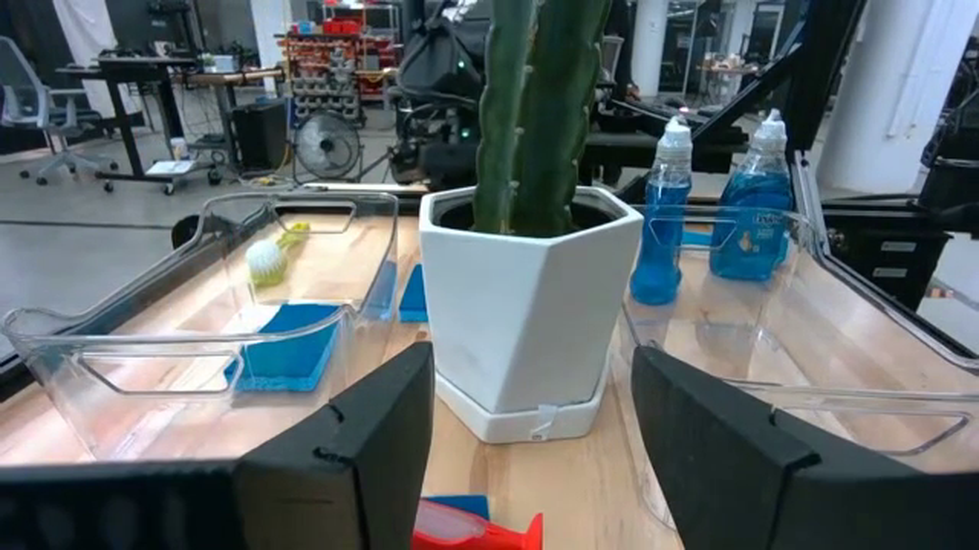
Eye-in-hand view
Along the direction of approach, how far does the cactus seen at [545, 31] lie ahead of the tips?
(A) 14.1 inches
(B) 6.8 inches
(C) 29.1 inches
(B) 6.8 inches

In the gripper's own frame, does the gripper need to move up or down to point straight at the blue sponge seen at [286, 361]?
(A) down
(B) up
(A) down

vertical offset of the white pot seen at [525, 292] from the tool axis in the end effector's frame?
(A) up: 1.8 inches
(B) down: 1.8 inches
(B) down: 1.8 inches

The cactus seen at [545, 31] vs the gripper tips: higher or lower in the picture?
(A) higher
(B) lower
(A) higher

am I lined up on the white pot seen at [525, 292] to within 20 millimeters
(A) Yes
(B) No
(B) No

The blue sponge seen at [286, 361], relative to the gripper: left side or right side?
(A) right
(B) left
(B) left

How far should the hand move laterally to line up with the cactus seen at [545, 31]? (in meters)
Right: 0.015 meters.

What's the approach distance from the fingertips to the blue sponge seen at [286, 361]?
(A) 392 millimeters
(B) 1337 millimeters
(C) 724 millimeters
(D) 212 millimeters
(D) 212 millimeters

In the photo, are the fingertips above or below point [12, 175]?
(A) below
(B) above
(A) below

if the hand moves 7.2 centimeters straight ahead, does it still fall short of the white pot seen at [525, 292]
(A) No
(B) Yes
(B) Yes

